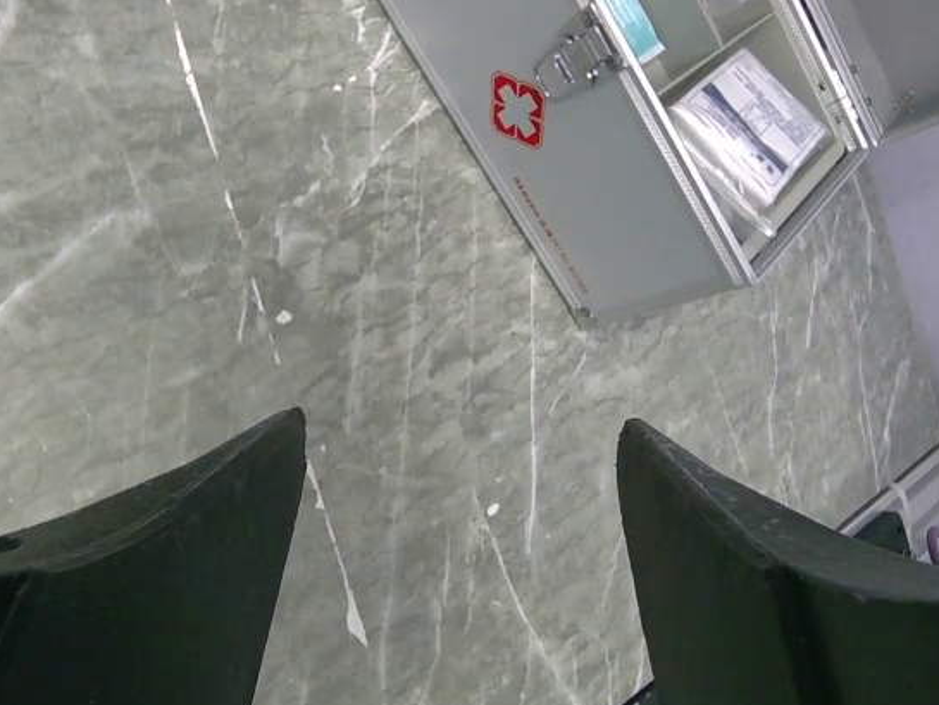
(1) For a two-finger grasp, how wide is the small latch near [583, 59]? Use centimeters. A rough figure will do.
Solution: 2 cm
